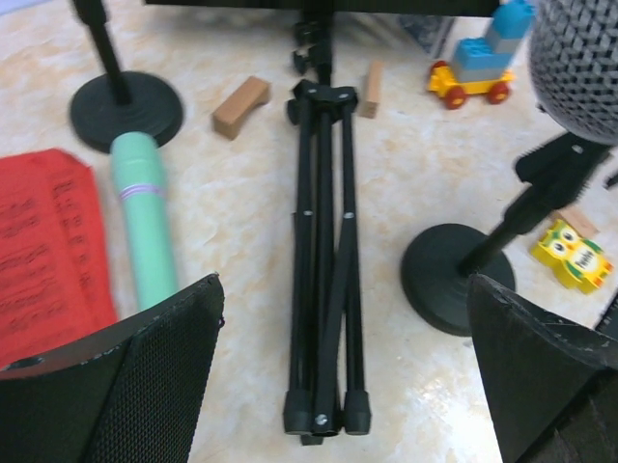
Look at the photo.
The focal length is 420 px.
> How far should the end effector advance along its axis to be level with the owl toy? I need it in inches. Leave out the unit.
6.6
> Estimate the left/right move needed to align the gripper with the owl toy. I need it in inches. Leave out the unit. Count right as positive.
8.7
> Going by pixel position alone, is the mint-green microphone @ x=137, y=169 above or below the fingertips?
above
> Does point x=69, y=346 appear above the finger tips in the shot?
no
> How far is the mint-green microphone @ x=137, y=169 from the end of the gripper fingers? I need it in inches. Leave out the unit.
11.1
